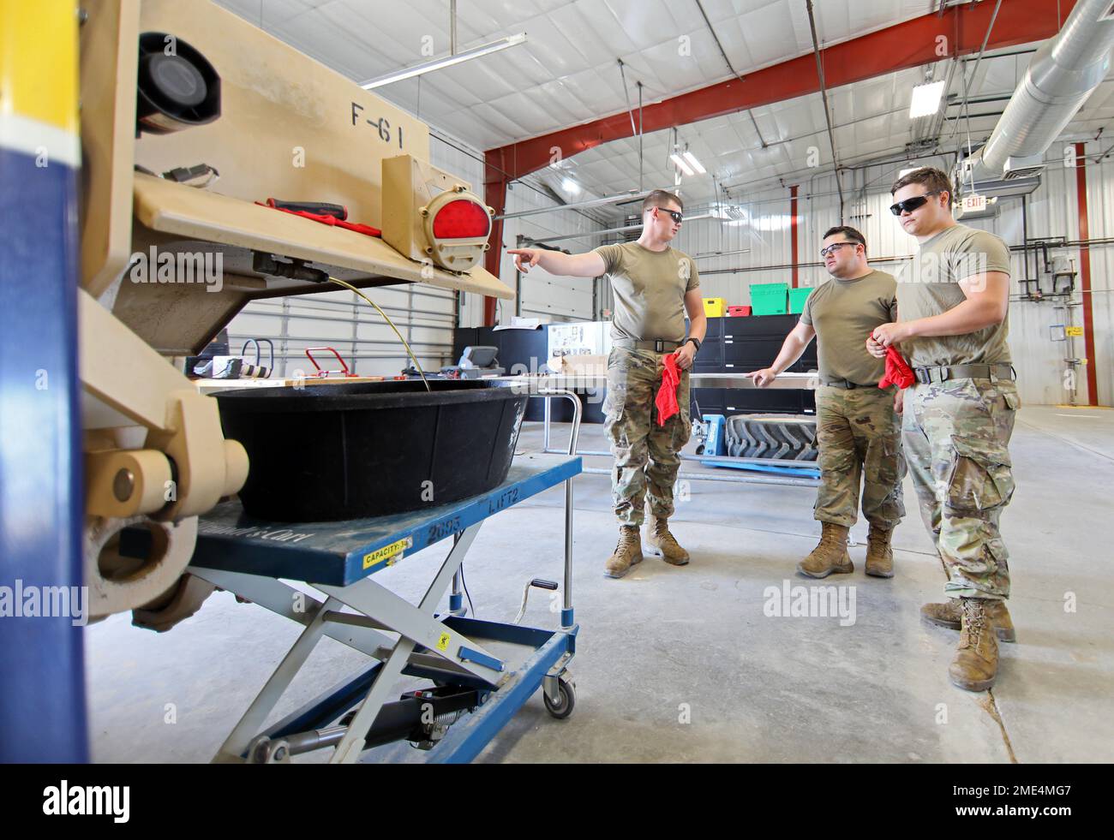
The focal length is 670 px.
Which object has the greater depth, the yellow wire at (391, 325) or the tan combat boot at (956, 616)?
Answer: tan combat boot
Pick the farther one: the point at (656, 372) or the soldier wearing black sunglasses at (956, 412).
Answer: point at (656, 372)
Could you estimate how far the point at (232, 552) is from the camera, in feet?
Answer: 3.8
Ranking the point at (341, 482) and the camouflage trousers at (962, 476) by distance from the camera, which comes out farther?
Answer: camouflage trousers at (962, 476)
